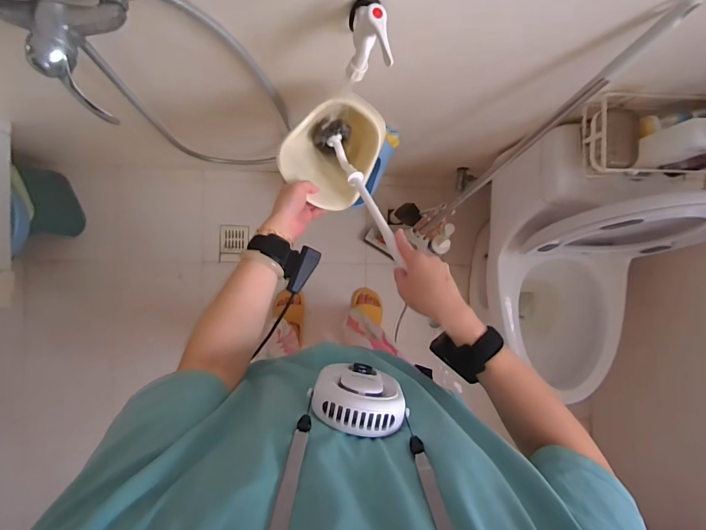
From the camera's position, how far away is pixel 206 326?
0.455m

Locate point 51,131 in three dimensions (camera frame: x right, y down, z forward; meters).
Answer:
(-0.819, -0.362, 1.067)

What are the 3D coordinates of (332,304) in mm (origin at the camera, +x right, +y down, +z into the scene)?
(-74, 139, 1383)

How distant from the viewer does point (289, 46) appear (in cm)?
62.4

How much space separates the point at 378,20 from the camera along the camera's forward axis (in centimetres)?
47.2

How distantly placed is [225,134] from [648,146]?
946 mm

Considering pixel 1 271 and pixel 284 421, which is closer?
pixel 284 421

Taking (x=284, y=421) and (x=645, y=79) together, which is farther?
(x=645, y=79)

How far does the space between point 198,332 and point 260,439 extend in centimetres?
19.2

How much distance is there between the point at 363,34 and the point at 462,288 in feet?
3.534

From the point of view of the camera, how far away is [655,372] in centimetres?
128.5

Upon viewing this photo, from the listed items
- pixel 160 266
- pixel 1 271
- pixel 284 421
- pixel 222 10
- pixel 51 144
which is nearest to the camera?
pixel 284 421

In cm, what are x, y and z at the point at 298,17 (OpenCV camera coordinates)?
(-7.6, -34.9, 55.5)

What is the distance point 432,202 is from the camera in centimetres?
145.2

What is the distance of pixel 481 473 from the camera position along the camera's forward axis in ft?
0.981

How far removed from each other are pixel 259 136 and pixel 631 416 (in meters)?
1.498

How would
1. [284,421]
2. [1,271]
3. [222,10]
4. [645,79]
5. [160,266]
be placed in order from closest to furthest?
[284,421] → [222,10] → [645,79] → [1,271] → [160,266]

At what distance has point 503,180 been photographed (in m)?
1.065

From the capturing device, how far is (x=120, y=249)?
135.7 centimetres

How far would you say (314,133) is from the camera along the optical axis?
0.718 m

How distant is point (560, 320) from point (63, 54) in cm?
129.4

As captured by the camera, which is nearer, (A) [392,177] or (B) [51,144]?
(B) [51,144]

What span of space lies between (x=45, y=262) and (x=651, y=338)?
2.006 metres
